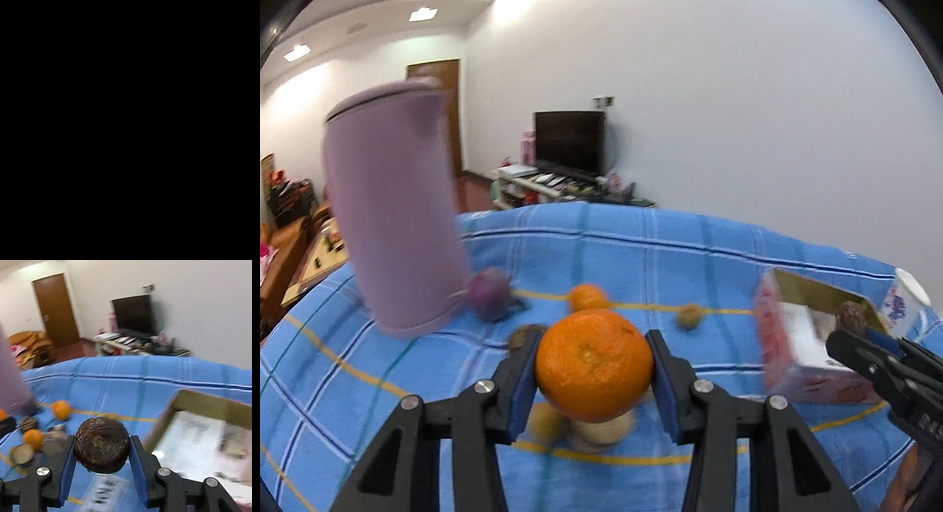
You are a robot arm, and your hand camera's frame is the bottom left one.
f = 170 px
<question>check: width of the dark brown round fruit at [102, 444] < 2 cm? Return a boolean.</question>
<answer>False</answer>
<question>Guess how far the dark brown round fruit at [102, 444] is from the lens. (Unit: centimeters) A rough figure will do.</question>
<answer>10</answer>
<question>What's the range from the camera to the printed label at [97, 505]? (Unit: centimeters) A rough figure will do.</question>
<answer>15</answer>
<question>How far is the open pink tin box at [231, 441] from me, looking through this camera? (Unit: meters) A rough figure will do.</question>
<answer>0.17</answer>
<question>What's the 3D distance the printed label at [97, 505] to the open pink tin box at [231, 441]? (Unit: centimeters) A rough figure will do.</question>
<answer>20</answer>
